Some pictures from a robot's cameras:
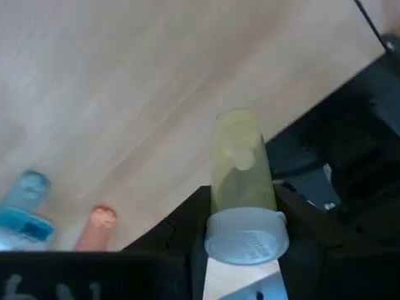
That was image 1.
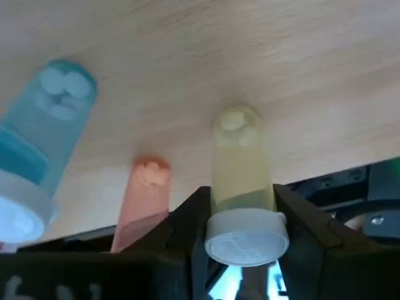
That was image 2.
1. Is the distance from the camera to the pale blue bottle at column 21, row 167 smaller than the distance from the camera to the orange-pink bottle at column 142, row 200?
Yes
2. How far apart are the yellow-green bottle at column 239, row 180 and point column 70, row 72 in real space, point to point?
7.6 centimeters
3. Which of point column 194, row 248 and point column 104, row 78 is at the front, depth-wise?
Point column 194, row 248
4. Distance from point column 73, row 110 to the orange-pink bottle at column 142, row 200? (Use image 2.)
5.4 centimeters
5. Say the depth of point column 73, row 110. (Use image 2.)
10.9 centimeters
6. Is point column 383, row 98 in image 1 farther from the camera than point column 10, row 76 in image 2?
Yes
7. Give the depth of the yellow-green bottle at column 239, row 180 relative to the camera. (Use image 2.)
9.2 centimeters
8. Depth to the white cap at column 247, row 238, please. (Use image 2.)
7.9 centimeters
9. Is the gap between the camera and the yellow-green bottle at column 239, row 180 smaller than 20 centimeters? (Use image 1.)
Yes
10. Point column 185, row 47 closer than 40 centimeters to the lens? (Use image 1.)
Yes
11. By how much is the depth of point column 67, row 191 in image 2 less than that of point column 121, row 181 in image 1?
5.4 centimeters
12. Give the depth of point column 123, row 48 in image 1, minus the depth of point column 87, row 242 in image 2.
-7.4 centimeters
